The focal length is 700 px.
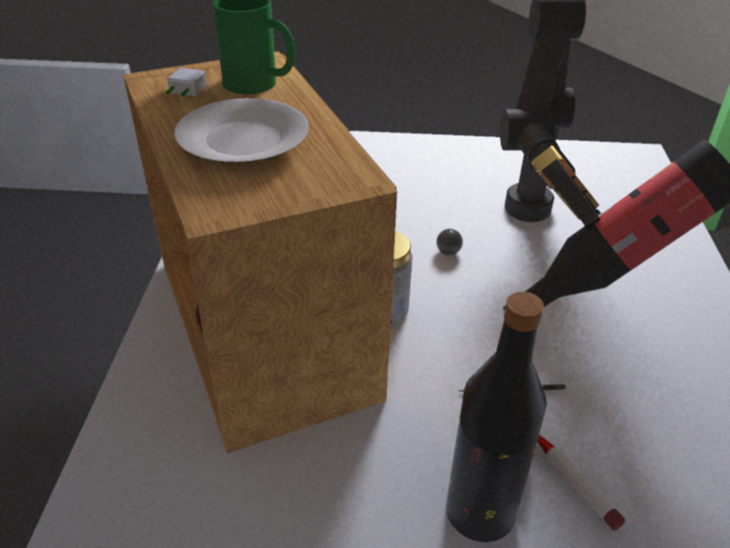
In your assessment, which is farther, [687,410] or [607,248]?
[687,410]

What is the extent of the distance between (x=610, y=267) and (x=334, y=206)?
355 mm

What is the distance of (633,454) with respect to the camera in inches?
32.37

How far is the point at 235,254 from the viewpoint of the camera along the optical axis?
648 mm

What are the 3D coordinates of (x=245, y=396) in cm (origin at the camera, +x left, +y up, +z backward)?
(13.1, -13.5, -76.9)

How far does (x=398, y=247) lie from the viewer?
0.929 metres

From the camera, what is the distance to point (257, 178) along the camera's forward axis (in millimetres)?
697

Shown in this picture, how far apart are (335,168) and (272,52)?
215 millimetres

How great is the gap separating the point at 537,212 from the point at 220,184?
646 millimetres

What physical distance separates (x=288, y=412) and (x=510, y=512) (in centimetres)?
27.1

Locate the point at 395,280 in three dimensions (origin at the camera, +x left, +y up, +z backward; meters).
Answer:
(-0.041, -0.009, -0.928)

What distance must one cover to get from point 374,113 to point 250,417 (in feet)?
7.292

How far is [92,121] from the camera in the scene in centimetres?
220.0

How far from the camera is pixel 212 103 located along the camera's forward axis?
0.789 m

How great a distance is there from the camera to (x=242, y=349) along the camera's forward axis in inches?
28.50

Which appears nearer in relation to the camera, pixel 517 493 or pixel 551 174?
pixel 517 493

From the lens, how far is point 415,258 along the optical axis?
110.5 centimetres

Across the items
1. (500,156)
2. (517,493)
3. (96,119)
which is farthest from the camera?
(96,119)

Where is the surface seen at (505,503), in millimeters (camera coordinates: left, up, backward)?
(-138, -226, -691)

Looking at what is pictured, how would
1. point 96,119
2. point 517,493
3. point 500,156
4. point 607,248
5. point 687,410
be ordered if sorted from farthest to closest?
point 96,119, point 500,156, point 687,410, point 607,248, point 517,493

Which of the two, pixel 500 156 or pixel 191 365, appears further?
pixel 500 156

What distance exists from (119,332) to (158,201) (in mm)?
971

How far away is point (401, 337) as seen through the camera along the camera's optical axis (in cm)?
96.7
